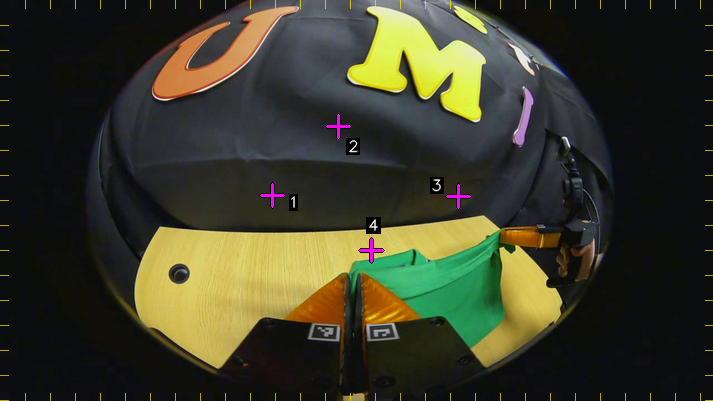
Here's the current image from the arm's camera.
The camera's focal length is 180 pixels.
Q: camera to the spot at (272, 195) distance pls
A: Roughly 27.6 cm
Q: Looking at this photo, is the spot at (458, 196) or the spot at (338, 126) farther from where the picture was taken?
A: The spot at (458, 196)
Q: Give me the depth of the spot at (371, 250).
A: Roughly 35.5 cm
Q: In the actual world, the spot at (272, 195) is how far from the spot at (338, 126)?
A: Roughly 16.5 cm
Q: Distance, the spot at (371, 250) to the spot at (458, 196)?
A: Roughly 28.8 cm
